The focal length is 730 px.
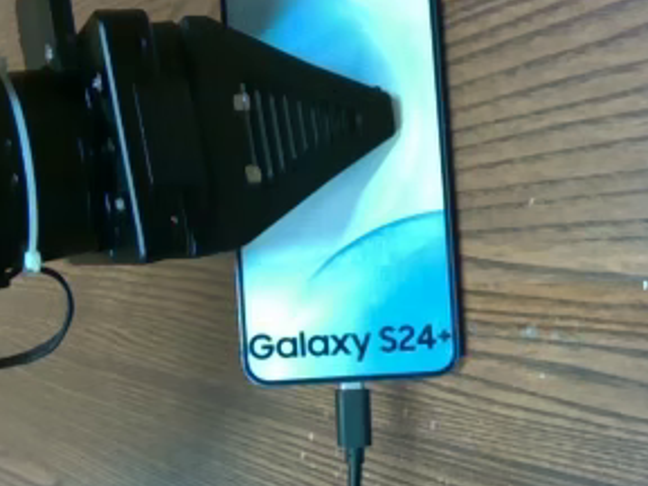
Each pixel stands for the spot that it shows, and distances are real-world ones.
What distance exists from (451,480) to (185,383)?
0.164m

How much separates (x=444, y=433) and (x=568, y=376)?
0.175ft

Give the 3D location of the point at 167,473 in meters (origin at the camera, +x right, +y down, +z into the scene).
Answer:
(-0.085, 0.125, 0.387)

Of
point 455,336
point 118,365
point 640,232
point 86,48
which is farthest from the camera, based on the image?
point 118,365

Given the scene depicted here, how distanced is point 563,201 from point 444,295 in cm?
5.0

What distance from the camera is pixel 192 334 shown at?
0.370 metres

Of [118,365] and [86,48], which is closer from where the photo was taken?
[86,48]

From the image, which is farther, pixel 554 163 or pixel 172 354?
pixel 172 354

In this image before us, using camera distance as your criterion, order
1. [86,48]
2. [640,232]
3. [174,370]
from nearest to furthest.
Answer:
[86,48] → [640,232] → [174,370]

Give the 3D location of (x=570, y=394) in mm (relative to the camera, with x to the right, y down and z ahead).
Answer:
(77, 48, 230)

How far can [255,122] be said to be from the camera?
21.8 centimetres

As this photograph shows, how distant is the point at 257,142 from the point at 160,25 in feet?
0.141

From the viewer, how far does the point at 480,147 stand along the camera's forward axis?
254mm

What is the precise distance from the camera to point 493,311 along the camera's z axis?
250 millimetres

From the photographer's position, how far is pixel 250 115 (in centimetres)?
21.7

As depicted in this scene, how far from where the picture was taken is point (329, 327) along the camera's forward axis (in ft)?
0.853

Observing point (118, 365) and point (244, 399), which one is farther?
point (118, 365)

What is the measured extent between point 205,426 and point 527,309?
0.188 metres

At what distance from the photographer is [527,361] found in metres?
0.241

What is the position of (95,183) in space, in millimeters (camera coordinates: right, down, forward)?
(-63, -16, 200)

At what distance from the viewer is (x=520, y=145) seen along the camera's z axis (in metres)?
0.244

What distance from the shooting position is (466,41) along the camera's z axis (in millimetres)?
259

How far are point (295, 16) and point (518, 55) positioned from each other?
7.7 centimetres
